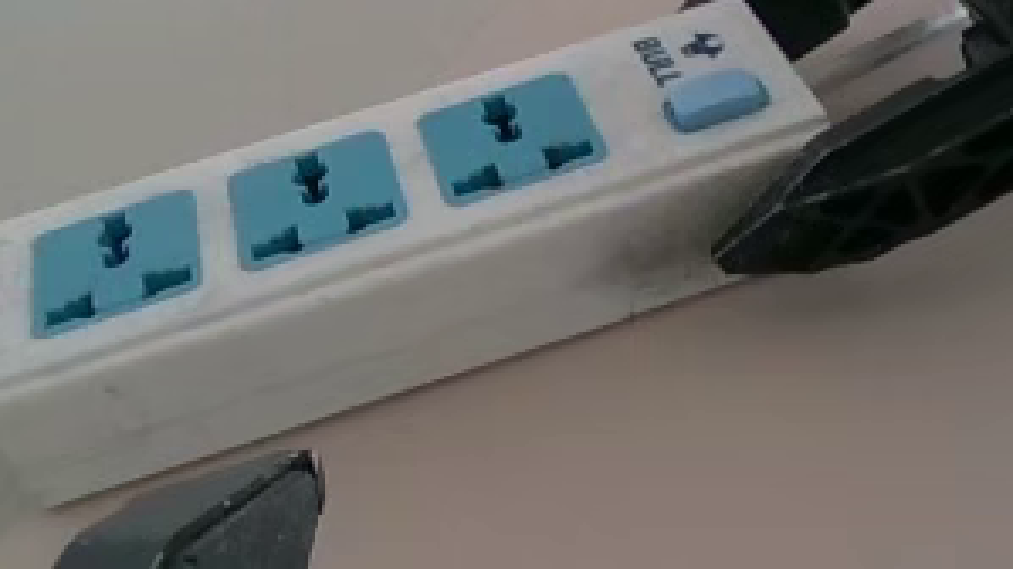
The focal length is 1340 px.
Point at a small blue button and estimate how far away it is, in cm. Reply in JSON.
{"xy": [703, 103], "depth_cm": 27.0}
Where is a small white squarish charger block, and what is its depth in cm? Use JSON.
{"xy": [174, 316], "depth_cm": 25.5}
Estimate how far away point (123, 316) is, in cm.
25.7
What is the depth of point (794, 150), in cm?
26.7
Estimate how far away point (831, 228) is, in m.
0.26
